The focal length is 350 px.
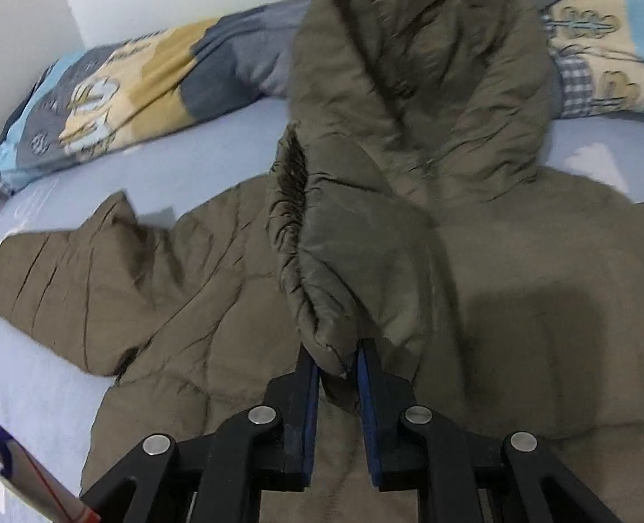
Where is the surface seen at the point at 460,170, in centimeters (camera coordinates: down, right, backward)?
(-8.3, 12.5, -27.9)

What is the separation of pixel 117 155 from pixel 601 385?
0.71m

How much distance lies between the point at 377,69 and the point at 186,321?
28.4 centimetres

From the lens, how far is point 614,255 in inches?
7.88

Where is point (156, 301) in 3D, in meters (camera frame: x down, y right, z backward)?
(0.034, -0.142, -0.262)

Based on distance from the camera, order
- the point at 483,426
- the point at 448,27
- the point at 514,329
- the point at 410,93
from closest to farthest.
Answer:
the point at 483,426, the point at 514,329, the point at 448,27, the point at 410,93

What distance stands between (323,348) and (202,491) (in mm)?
62

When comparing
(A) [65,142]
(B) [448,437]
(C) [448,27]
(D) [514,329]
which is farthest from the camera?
(A) [65,142]

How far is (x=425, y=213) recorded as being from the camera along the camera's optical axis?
274 mm

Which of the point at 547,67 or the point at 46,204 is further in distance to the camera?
the point at 46,204

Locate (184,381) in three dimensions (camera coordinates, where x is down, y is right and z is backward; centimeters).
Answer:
(8.9, -10.2, -22.5)

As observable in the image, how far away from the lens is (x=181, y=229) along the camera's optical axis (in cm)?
33.4

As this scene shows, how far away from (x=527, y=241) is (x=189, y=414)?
28.8cm

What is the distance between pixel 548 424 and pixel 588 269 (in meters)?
0.13

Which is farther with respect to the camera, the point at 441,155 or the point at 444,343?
the point at 441,155

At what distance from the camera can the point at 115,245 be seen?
27.2 cm

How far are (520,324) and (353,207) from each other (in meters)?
0.14

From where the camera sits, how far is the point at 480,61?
26.3 centimetres

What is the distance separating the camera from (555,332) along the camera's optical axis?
7.08 inches

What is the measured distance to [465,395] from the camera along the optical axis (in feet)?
0.57

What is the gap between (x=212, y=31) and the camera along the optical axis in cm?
46.4

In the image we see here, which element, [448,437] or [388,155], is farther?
[388,155]

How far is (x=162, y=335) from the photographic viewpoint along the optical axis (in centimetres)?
24.4
